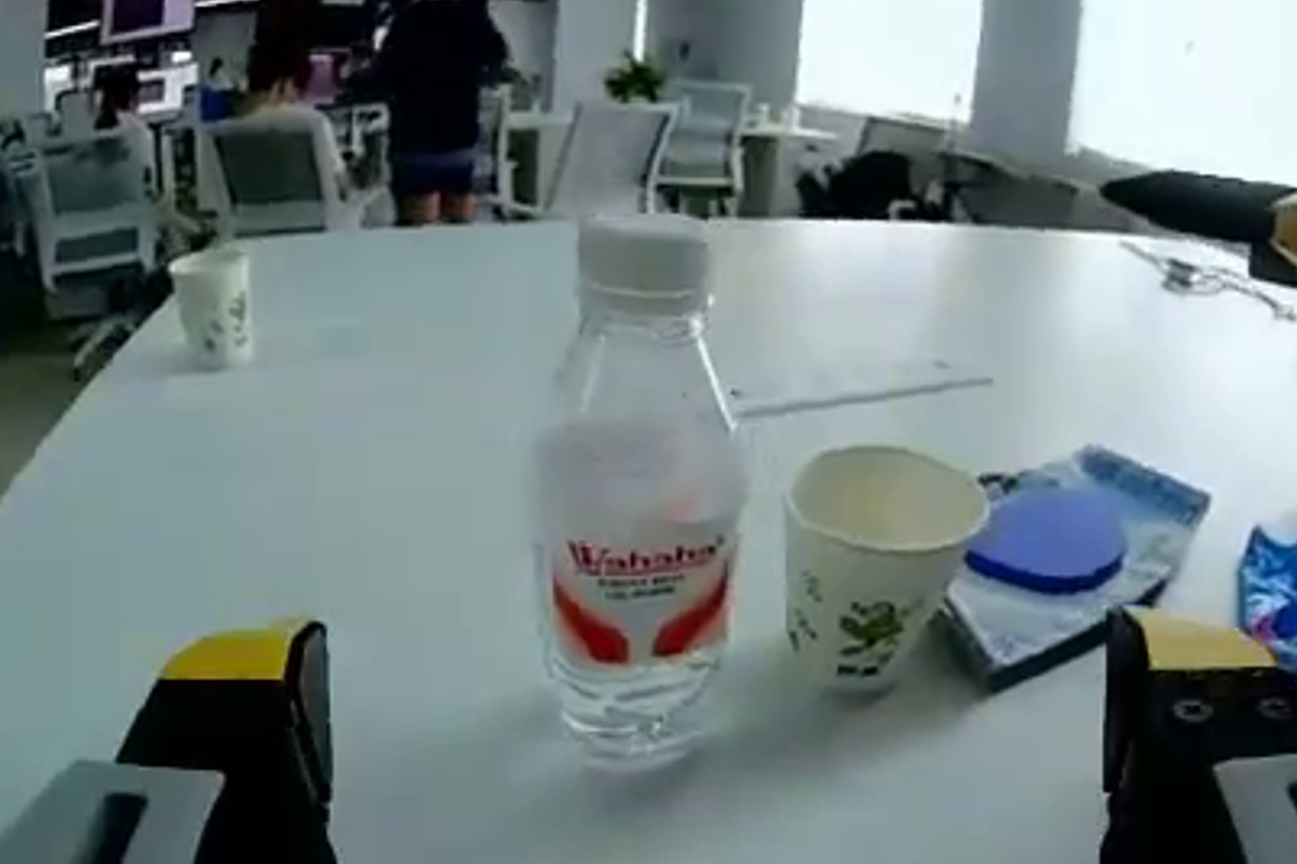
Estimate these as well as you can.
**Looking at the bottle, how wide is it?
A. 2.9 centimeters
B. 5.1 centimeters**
B

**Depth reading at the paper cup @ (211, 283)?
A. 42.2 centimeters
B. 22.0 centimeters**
A

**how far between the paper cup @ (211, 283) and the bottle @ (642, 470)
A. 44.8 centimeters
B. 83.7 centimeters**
A

